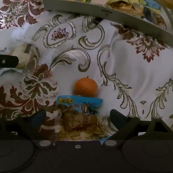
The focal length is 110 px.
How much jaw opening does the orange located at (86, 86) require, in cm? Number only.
4.0
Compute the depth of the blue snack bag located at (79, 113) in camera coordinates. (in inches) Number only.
6.0
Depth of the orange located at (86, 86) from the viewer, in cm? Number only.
17.3
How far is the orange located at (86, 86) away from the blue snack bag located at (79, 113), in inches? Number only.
1.7
